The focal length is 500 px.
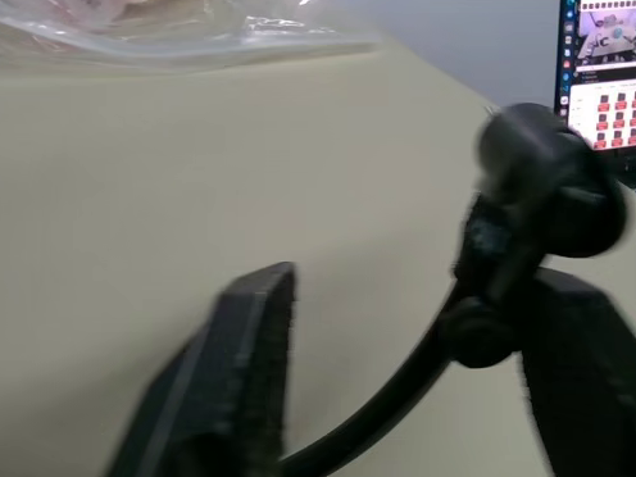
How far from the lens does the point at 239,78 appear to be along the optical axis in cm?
32.0

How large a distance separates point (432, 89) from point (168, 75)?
166 millimetres

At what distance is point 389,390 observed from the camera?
9.2 centimetres

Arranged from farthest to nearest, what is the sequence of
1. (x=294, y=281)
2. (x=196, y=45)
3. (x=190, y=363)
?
(x=196, y=45) → (x=294, y=281) → (x=190, y=363)

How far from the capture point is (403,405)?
0.092 metres

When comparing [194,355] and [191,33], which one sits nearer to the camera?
[194,355]

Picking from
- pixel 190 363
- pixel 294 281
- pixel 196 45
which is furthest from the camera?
pixel 196 45

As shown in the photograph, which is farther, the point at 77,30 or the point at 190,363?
the point at 77,30

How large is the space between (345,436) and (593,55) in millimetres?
562

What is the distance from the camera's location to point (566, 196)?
0.219ft

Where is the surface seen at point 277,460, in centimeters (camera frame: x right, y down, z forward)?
(-0.6, 3.2, 7.2)

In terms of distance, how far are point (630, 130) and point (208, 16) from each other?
17.57 inches

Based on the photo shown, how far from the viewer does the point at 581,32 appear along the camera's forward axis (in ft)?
1.677

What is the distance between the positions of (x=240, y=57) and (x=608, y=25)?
40.9 cm

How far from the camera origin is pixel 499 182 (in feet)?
0.252

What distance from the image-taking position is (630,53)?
508 mm

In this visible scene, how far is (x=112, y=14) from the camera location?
0.358 meters

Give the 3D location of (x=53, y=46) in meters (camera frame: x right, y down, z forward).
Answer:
(-0.165, -0.120, 0.321)

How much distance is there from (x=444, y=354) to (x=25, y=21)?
1.212 ft

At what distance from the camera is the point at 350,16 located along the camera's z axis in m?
0.379

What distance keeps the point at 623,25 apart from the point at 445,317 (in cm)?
56.7

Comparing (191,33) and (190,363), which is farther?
(191,33)

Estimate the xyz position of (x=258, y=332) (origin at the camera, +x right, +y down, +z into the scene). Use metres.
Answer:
(-0.008, 0.013, 0.070)
